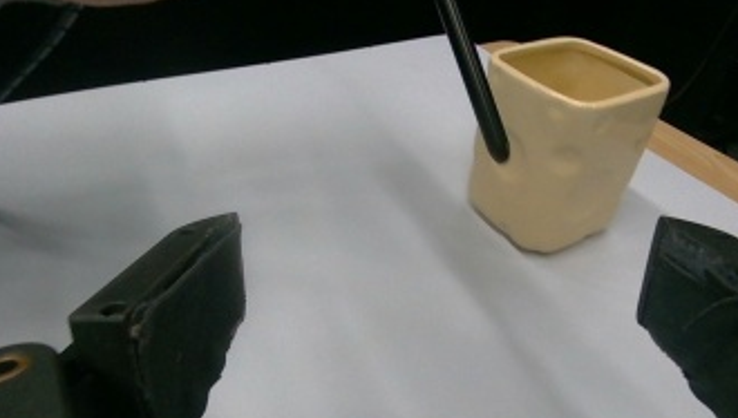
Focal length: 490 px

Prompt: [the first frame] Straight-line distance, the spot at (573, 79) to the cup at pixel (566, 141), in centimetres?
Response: 9 cm.

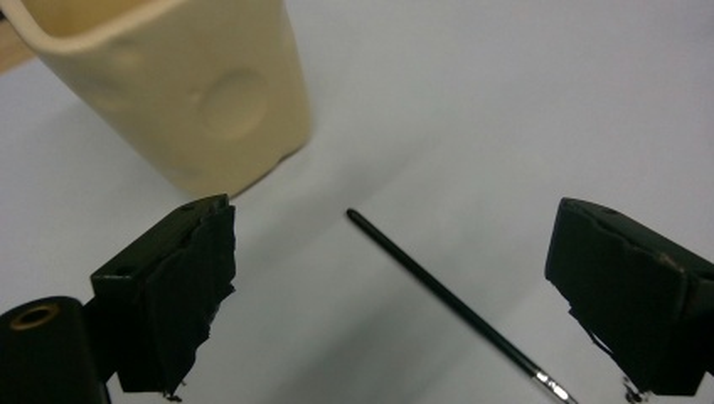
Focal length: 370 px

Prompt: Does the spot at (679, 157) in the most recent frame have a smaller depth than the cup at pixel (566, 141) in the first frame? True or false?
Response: True.

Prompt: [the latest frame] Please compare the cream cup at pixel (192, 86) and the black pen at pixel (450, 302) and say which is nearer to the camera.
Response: The cream cup.

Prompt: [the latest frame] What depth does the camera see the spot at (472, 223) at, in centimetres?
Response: 19 cm.

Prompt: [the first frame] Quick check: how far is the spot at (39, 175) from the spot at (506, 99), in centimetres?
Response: 34 cm.

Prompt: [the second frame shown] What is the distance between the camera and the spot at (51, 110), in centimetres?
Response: 23 cm.

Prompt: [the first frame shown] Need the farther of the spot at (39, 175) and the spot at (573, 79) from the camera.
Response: The spot at (39, 175).

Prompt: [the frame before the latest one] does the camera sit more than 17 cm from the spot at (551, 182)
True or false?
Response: True.

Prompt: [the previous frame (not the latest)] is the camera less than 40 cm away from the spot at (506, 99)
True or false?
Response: True.

